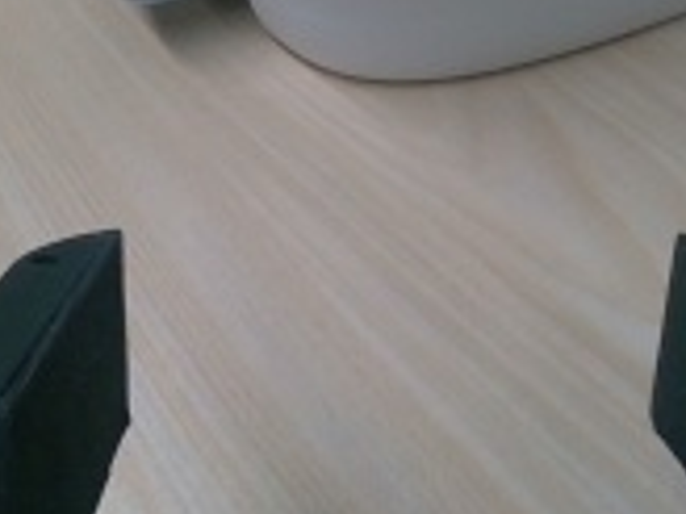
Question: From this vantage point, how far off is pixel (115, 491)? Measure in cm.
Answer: 17.7 centimetres

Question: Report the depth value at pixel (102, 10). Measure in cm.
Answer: 26.1 centimetres

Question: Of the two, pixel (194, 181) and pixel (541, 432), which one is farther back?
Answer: pixel (194, 181)

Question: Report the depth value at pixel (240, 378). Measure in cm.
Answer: 18.8 centimetres

